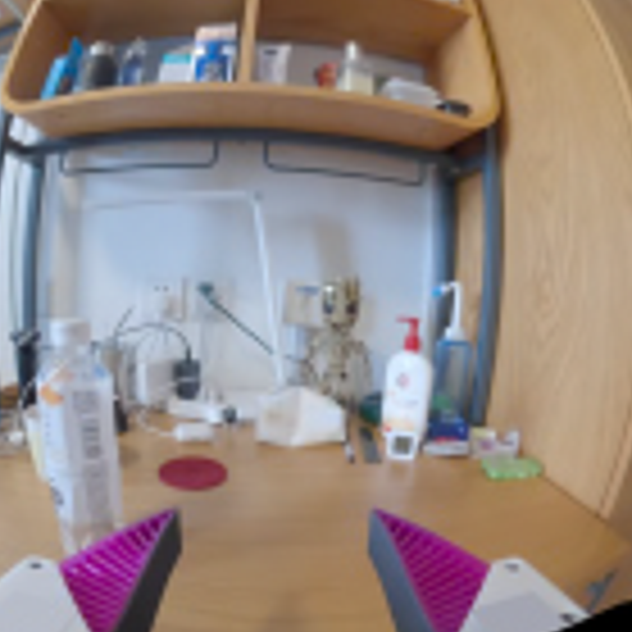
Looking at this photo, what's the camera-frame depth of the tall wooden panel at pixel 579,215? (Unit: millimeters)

428 mm

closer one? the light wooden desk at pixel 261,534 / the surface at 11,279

the light wooden desk at pixel 261,534

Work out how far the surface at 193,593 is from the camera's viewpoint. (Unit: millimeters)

240 mm

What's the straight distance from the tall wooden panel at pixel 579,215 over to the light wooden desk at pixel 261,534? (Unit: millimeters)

541 mm

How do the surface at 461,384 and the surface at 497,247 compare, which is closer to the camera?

the surface at 497,247

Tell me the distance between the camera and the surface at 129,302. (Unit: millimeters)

721 mm

